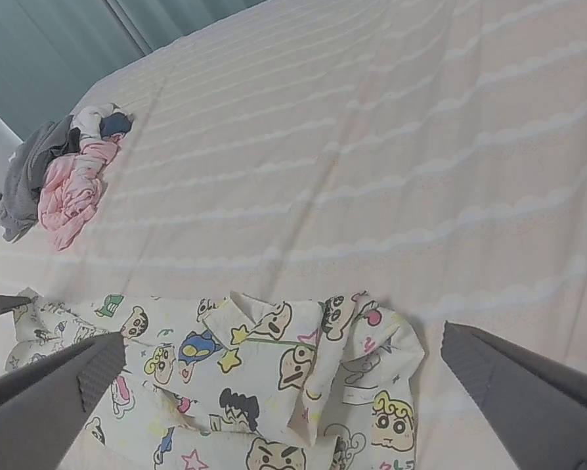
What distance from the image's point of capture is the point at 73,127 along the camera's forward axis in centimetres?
76.2

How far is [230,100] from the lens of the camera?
688 mm

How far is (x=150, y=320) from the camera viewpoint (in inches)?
16.51

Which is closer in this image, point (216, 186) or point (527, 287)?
point (527, 287)

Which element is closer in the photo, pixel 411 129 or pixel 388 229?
pixel 388 229

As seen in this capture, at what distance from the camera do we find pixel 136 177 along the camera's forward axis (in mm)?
663

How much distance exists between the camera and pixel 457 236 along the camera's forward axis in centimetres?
30.1

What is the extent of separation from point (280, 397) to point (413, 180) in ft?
0.82

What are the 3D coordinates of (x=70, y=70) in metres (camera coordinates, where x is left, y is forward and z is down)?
(1.380, 1.667, -0.961)

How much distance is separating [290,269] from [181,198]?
0.27 m

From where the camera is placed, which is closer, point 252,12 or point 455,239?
point 455,239

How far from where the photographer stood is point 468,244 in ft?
0.96

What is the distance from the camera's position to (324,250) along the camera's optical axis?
37.4cm

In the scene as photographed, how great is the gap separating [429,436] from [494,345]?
0.663 ft

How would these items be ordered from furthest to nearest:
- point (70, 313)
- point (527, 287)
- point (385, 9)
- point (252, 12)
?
1. point (252, 12)
2. point (385, 9)
3. point (70, 313)
4. point (527, 287)

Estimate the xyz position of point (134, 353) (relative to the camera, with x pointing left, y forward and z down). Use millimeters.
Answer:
(181, 372, 143)

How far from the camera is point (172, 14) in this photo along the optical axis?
139.2 centimetres

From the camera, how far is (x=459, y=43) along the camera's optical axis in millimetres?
377

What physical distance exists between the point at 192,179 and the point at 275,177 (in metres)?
0.17

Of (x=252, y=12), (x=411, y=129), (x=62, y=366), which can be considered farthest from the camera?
(x=252, y=12)

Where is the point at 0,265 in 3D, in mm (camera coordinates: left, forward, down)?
(771, 733, 117)

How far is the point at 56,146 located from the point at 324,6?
0.81m

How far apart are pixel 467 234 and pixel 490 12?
0.30 metres
